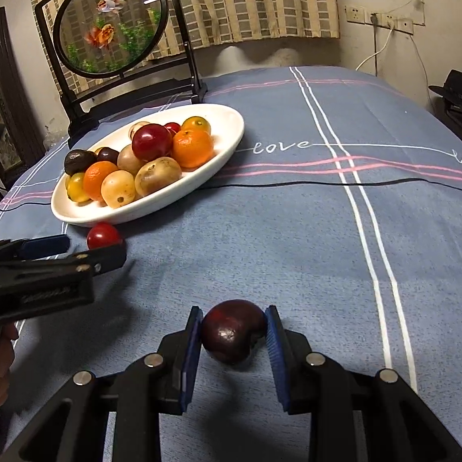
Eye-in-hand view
Tell me the width of the dark red plum at pixel (x=233, y=330) in the real world.
The breadth of the dark red plum at pixel (x=233, y=330) is about 2.6 centimetres.

I need to know which of the dark red plum at pixel (x=233, y=330) and the blue cloth at pixel (x=319, y=250) is farther from the camera.
Between the blue cloth at pixel (x=319, y=250) and the dark red plum at pixel (x=233, y=330), the one that lies farther from the camera is the blue cloth.

